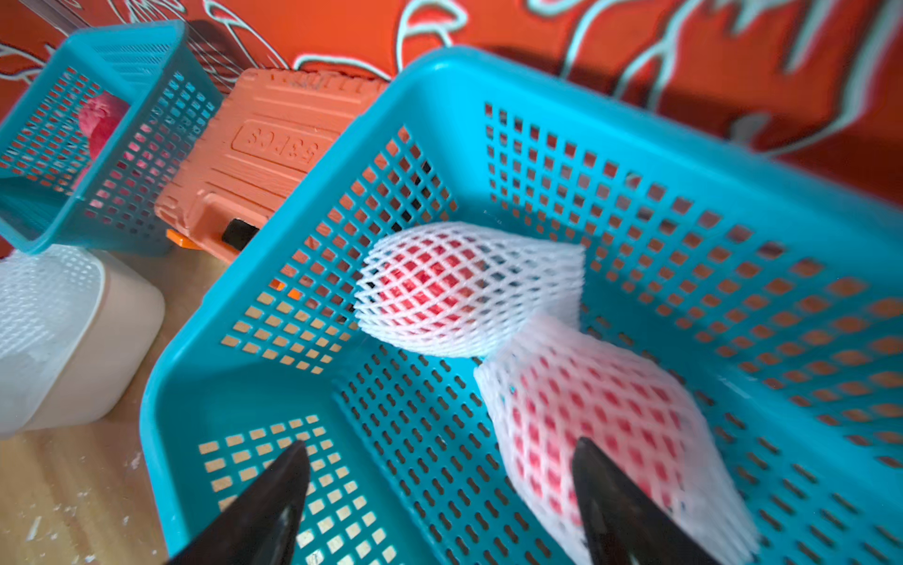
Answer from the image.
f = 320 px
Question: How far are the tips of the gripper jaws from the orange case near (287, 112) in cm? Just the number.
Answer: 33.4

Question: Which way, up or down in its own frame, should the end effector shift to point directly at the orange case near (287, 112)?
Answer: up

